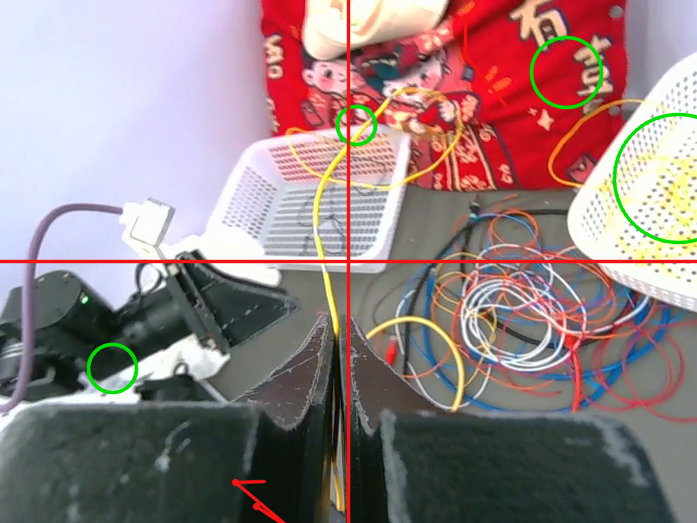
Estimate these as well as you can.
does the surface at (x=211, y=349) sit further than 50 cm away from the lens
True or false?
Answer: False.
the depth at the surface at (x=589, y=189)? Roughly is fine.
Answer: Around 51 cm.
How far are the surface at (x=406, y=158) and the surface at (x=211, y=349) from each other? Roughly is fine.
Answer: Around 40 cm.
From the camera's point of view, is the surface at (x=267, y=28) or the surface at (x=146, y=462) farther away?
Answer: The surface at (x=267, y=28).
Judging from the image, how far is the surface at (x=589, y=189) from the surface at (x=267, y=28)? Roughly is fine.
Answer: Around 62 cm.
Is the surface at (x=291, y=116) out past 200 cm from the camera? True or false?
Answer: False.
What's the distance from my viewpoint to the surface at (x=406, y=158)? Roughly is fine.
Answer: Around 64 cm.
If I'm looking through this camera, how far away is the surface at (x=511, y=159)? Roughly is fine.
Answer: Around 61 cm.
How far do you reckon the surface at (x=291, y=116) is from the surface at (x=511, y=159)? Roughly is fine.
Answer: Around 41 cm.
